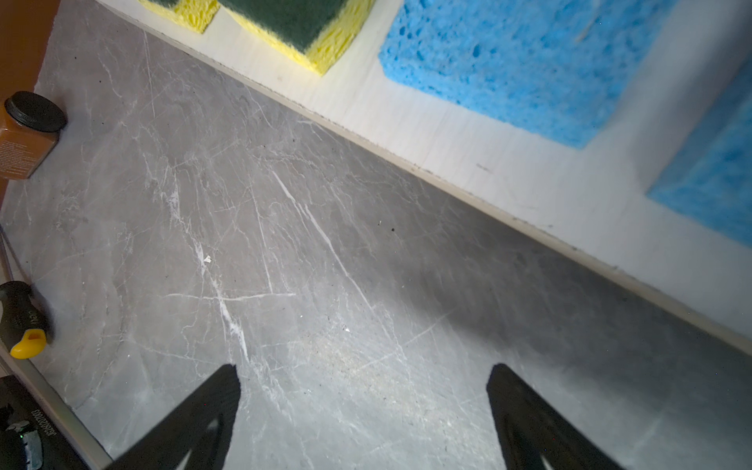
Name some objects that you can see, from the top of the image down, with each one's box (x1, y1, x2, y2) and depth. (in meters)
1. blue sponge: [379, 0, 676, 148]; 0.076 m
2. green and yellow sponge: [220, 0, 374, 75]; 0.102 m
3. white shelf board: [99, 0, 752, 352]; 0.082 m

